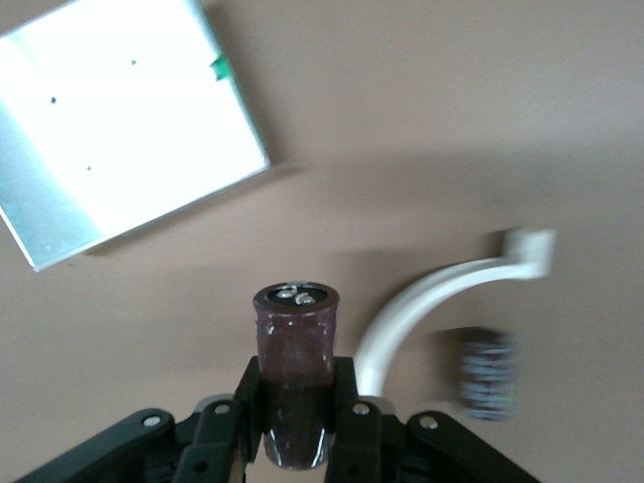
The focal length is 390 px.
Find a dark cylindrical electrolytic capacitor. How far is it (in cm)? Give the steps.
Position in the image: (296, 371)
Edge pixels: (261, 375), (333, 375)
Span in pixels = 333 - 261 = 72 px
Physical span ≈ 2.5 cm
Distance = focal length × physical span / span in pixels = 390 × 2.5 / 72 = 13.5 cm
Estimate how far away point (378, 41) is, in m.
0.21
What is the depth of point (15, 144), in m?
0.18
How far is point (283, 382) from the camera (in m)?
0.13
